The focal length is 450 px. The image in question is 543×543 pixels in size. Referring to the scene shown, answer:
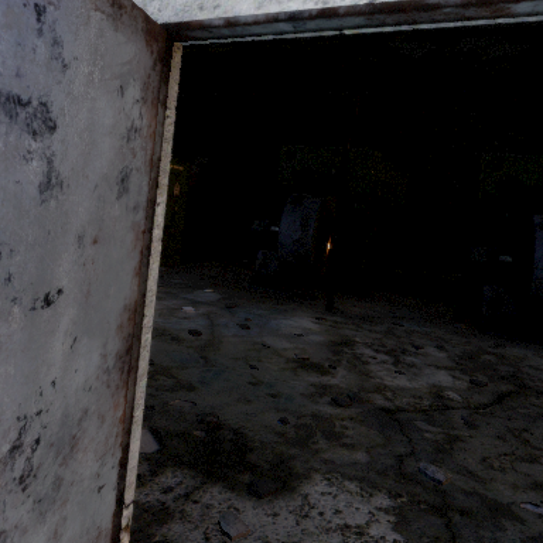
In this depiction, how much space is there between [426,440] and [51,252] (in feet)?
11.1

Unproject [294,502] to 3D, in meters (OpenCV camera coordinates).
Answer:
(0.11, 1.24, 2.76)

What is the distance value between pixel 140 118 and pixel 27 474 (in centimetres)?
100

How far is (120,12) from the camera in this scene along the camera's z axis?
1.14 meters

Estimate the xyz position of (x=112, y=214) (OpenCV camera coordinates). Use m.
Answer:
(-0.47, -0.17, 1.29)

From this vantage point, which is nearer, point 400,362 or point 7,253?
point 7,253

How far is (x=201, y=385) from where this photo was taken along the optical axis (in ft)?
13.5

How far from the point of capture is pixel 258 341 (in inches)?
220

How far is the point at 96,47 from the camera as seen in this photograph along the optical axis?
1075 mm

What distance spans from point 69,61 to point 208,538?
2.25 metres

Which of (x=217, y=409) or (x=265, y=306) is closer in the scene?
(x=217, y=409)

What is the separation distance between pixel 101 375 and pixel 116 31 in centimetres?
101

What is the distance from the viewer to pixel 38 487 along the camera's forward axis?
1.20m

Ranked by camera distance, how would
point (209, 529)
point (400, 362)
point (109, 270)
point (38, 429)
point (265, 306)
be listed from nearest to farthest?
point (38, 429)
point (109, 270)
point (209, 529)
point (400, 362)
point (265, 306)

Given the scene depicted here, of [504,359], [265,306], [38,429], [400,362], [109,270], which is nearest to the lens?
[38,429]

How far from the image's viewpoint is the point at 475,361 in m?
5.97

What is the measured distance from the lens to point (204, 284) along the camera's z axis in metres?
8.69

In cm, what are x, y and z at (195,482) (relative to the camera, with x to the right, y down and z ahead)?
(-45, 118, 279)

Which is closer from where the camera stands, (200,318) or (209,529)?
(209,529)

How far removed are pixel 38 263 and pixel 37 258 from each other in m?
0.02

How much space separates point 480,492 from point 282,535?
1.39 meters

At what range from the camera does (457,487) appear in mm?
3159

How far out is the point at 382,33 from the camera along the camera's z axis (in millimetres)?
12296
